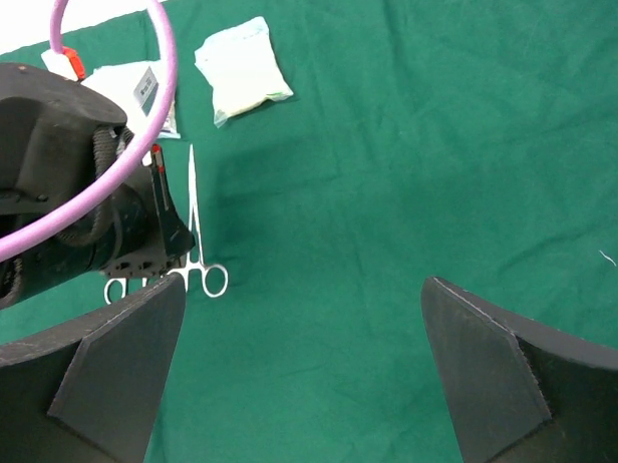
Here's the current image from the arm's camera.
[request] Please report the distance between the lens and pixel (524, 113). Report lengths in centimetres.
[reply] 39.2 cm
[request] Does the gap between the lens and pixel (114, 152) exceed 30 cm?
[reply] No
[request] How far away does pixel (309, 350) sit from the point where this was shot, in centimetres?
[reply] 38.0 cm
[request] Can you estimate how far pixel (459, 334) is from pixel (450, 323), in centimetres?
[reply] 0.7 cm
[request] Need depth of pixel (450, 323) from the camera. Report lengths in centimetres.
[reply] 11.8 cm
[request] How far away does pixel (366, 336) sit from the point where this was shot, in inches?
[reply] 14.7 in
